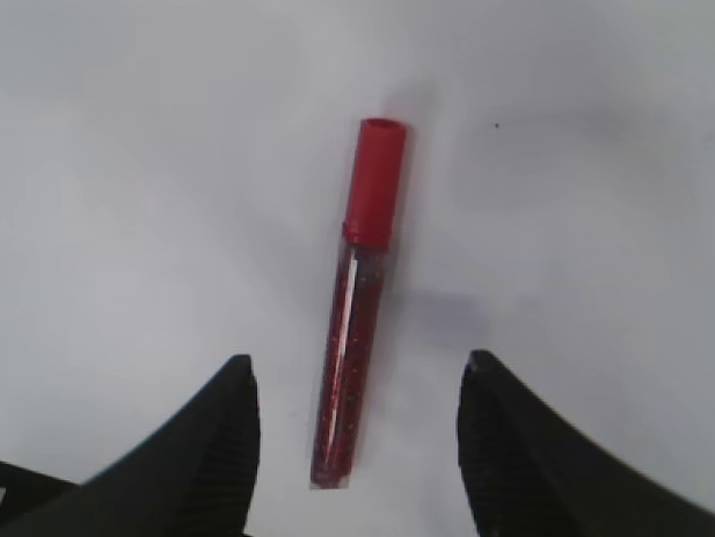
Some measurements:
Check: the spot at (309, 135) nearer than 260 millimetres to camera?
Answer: yes
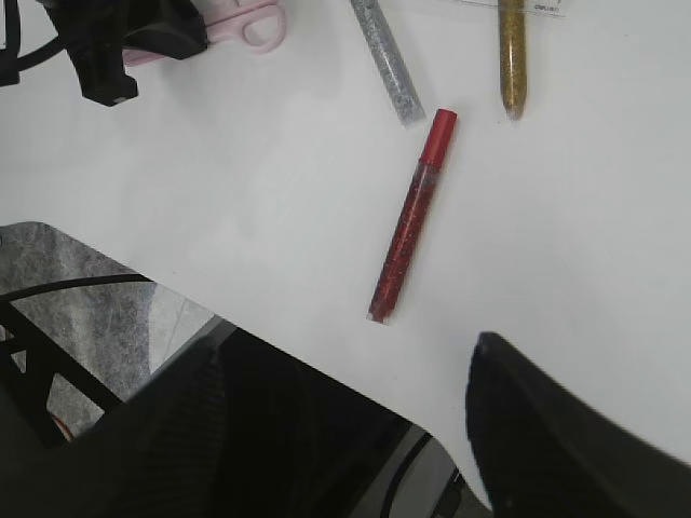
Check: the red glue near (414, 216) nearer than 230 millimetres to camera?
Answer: no
